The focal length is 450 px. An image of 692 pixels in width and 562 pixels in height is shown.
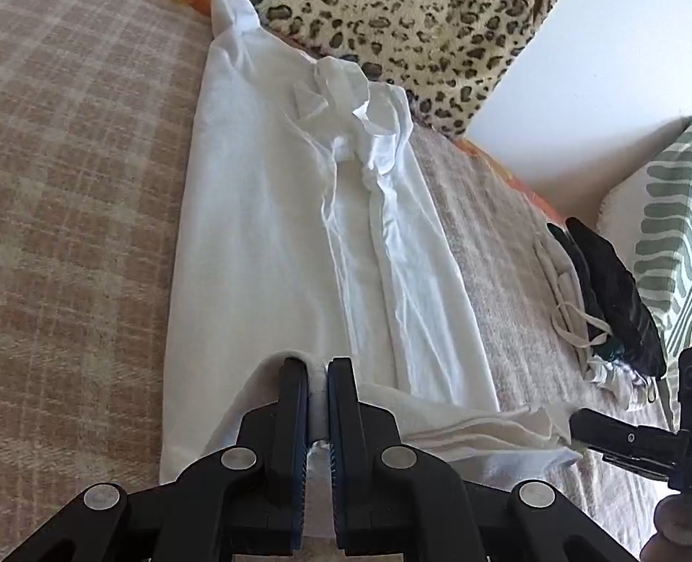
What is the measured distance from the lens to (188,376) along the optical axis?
164 mm

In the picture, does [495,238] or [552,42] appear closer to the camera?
[495,238]

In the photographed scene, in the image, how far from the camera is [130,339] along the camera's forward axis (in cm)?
16.1

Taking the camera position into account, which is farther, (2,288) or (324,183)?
(324,183)

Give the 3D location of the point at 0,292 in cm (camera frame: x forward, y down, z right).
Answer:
(13.2, 0.6, -13.0)

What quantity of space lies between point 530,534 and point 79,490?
0.442ft

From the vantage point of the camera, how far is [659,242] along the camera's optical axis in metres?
0.796

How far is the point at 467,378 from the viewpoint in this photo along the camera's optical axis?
268 millimetres

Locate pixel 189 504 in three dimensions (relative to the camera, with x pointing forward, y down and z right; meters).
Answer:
(0.064, 0.037, -0.025)

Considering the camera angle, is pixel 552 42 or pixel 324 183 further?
pixel 552 42

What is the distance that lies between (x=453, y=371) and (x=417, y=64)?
0.384 metres

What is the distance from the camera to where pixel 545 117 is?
72.2cm

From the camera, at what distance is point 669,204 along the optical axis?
78.5cm

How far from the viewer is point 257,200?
23.3 cm

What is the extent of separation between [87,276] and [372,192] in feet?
0.683

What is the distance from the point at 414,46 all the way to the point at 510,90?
277mm

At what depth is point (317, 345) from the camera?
20.7 centimetres

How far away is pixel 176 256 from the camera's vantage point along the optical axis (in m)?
0.193

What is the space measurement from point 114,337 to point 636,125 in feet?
3.239

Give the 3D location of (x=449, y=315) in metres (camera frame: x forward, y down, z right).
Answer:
(0.294, 0.023, 0.070)

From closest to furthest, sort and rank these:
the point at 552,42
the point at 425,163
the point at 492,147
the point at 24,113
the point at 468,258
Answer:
the point at 24,113 < the point at 468,258 < the point at 425,163 < the point at 552,42 < the point at 492,147

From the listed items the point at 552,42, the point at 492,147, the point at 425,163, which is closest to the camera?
the point at 425,163

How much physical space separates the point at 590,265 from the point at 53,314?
1.780 ft
